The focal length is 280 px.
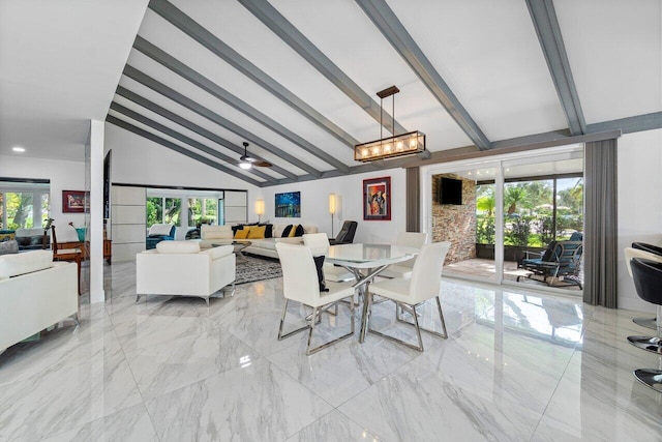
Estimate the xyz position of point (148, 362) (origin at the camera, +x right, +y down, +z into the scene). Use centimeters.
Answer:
(-144, 112, 220)

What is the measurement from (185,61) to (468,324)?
5.10 metres

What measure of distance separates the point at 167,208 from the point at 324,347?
383 inches

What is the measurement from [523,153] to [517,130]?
37 cm

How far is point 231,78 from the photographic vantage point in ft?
14.2

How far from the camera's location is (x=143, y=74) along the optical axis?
463 centimetres

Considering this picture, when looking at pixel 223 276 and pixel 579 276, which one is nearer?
pixel 223 276

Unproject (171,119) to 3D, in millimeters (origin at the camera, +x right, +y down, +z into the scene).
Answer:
(-3448, -2187, 6012)

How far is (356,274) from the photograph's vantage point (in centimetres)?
298

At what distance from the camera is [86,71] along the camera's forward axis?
2.66 meters

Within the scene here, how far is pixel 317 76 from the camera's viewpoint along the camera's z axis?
3971 mm

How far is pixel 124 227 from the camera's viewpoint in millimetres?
7402

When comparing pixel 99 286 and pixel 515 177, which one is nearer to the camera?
pixel 99 286

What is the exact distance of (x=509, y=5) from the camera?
2.55 meters

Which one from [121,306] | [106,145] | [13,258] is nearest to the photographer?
[13,258]

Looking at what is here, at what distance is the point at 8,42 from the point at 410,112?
4.37m

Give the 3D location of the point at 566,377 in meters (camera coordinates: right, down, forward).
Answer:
(1.69, 1.12, 2.01)

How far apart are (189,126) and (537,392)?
7.18 meters

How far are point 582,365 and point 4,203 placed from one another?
1158 centimetres

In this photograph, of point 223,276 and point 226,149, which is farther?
point 226,149

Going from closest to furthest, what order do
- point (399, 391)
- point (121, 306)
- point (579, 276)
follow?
point (399, 391) → point (121, 306) → point (579, 276)

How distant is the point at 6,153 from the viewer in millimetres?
5988

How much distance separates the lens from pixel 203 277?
3576mm
